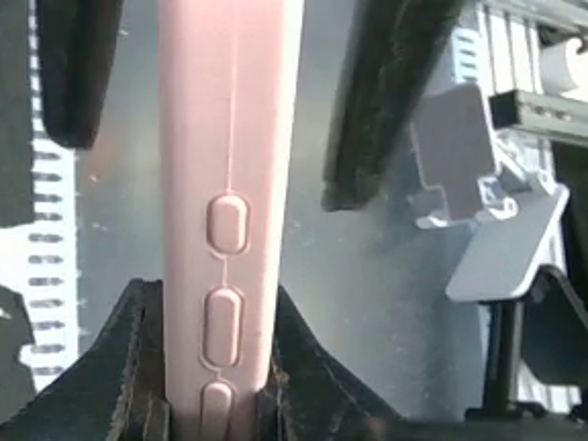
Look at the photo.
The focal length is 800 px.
[request] How long would a straight line from the point at [80, 141] to the point at [356, 315] be?
1: 0.450 m
2: 0.769 m
3: 0.154 m
4: 0.263 m
[reply] 1
[request] depth of the point at [192, 123]
1: 0.070 m
2: 0.042 m
[reply] 1
[request] The point at [582, 170]: more than 0.49 m from the lens or not?
1: Yes
2: No
[reply] 1
[request] Next: the point at [80, 141] or the phone near [233, 66], which is closer to the camera?
1: the phone near [233, 66]
2: the point at [80, 141]
[reply] 1
[request] From the camera, how far is the point at [580, 286]?
1: 0.921 m
2: 0.621 m
[reply] 1
[request] Of the point at [578, 166] and the point at [356, 315], which has the smaller depth?
1: the point at [578, 166]
2: the point at [356, 315]
[reply] 2
